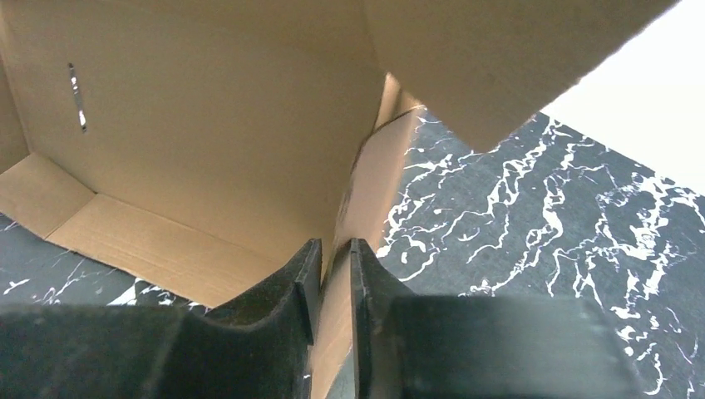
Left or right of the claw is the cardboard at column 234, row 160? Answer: Left.
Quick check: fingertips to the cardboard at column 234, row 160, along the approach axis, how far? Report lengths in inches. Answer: About 4 inches.
